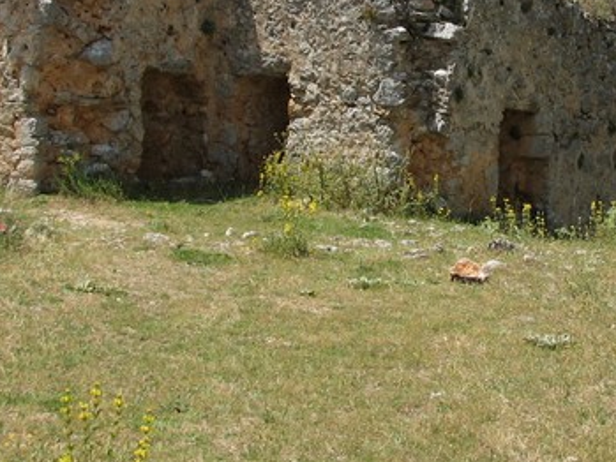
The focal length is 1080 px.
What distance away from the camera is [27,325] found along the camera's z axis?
334 inches

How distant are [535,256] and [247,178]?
600cm

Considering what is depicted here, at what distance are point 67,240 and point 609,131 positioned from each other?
9.96 meters

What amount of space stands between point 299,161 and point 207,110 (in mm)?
2138

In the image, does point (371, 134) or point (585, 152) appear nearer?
point (371, 134)

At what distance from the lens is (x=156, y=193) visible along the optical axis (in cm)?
1512

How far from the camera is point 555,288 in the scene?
33.3 ft

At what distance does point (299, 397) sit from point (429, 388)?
890 millimetres

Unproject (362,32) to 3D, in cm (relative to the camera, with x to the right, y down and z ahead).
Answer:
(74, -270, 1445)

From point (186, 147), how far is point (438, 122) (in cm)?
439

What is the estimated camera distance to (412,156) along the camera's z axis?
47.2ft

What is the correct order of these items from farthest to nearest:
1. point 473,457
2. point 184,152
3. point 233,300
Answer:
point 184,152, point 233,300, point 473,457

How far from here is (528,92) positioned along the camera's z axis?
51.5 feet

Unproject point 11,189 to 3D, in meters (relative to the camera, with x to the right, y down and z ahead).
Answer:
(-3.92, -0.57, 14.51)

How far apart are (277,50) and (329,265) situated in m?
5.47

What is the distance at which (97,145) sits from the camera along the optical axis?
1473 centimetres

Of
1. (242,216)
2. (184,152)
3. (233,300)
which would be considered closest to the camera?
(233,300)

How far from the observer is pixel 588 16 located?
17099 mm

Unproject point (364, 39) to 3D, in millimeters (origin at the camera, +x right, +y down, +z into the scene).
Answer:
(766, -2601, 14425)

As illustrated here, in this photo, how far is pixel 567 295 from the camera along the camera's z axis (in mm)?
9865

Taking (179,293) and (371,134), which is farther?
(371,134)

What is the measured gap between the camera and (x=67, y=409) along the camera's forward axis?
227 inches

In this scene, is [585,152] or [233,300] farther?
[585,152]
